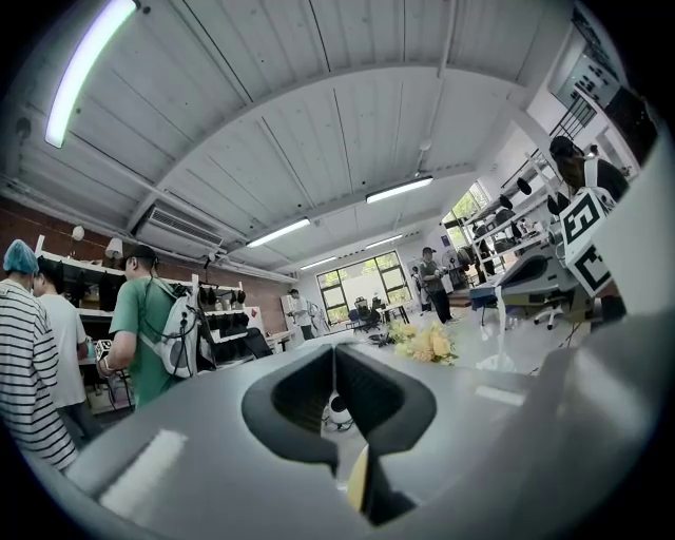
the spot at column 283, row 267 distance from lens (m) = 5.00
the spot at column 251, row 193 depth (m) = 2.12
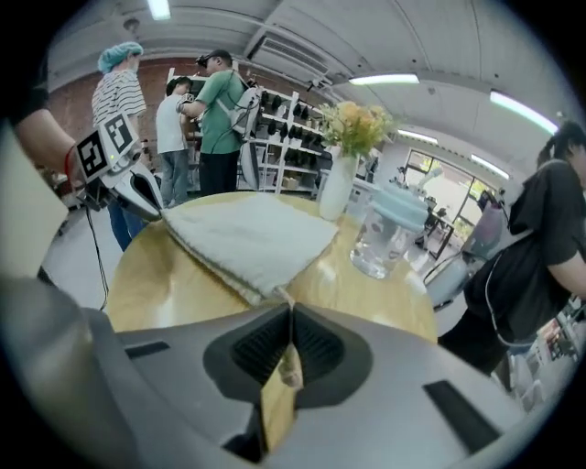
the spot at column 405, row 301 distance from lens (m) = 0.19
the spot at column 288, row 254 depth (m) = 0.23
